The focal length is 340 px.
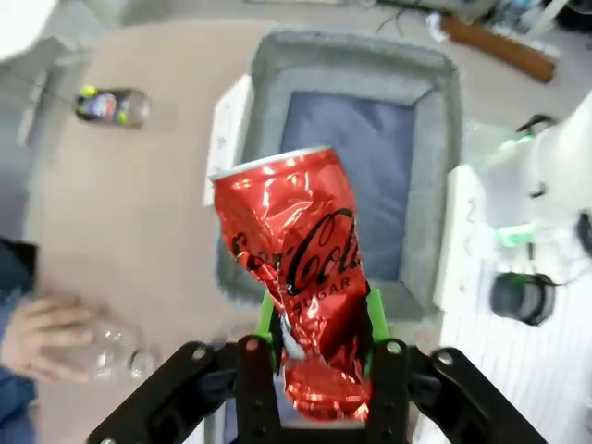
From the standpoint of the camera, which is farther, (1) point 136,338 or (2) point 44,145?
(2) point 44,145

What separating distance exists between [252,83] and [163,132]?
0.174 m

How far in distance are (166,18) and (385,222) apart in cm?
174.9

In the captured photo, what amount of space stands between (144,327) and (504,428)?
42.8 centimetres

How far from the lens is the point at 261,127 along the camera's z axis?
1.262 ft

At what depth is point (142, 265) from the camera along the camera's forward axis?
1.338ft

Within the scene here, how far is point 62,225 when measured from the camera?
1.396ft

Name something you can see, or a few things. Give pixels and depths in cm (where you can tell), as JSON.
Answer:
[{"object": "basket", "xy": [435, 139], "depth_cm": 35.8}, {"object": "red can", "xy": [296, 251], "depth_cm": 11.2}, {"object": "dark printed can", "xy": [112, 104], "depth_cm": 38.8}, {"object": "clear plastic bottle", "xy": [116, 347]}]

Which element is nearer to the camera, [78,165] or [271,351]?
[271,351]

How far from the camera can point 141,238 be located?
1.350ft

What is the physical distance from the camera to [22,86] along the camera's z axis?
1.286 meters

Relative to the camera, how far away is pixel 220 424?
36.7cm

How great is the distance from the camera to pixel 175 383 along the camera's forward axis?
89mm

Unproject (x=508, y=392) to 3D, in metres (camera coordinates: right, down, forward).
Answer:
(0.388, 0.303, 0.473)

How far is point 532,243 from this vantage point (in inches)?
18.48

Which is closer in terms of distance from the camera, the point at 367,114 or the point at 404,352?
the point at 404,352

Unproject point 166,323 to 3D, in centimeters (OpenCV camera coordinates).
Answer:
(-16.7, 12.4, 39.8)

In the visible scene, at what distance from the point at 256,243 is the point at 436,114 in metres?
0.335
